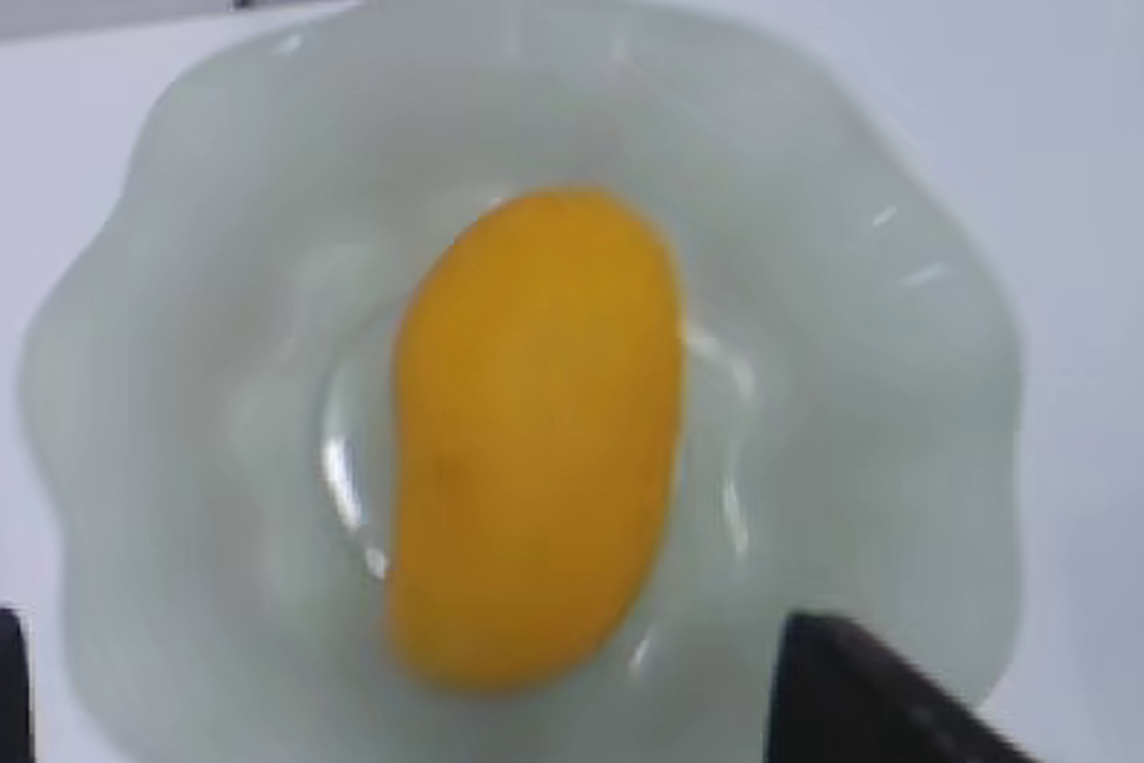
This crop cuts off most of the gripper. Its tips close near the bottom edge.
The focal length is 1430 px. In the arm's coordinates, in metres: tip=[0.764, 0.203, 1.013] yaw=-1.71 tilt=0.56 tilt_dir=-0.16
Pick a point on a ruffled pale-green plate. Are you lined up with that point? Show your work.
Ruffled pale-green plate: at (216, 272)
Going straight down, the gripper lands at: (360, 662)
Gap right in the picture ≈ -0.035 m
Gap up in the picture ≈ 0.088 m
Picture right, in the arm's axes = (cos(yaw), sin(yaw)) = (cos(-1.71), sin(-1.71)) = (-0.139, -0.990)
Picture up, in the arm's axes = (-sin(yaw), cos(yaw)) = (0.990, -0.139)
Move = gap right × picture right + gap up × picture up = -0.035 × (-0.139, -0.990) + 0.088 × (0.990, -0.139) = (0.092, 0.022) m
Goal = tip + move = (0.764, 0.203) + (0.092, 0.022) = (0.856, 0.225) m
Length of the move = √(0.092² + 0.022²) = 0.095 m
Lined up (within 0.02 m)? 0.095 ≥ 0.02, so no
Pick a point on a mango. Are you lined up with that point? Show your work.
Mango: at (539, 438)
Going straight down, the gripper lands at: (360, 662)
Gap right in the picture ≈ 0.038 m
Gap up in the picture ≈ 0.048 m
Picture right, in the arm's axes = (cos(yaw), sin(yaw)) = (cos(-1.71), sin(-1.71)) = (-0.139, -0.990)
Picture up, in the arm's axes = (-sin(yaw), cos(yaw)) = (0.990, -0.139)
Move = gap right × picture right + gap up × picture up = 0.038 × (-0.139, -0.990) + 0.048 × (0.990, -0.139) = (0.042, -0.044) m
Goal = tip + move = (0.764, 0.203) + (0.042, -0.044) = (0.806, 0.159) m
Length of the move = √(0.042² + (-0.044)²) = 0.061 m
Lined up (within 0.02 m)? 0.061 ≥ 0.02, so no
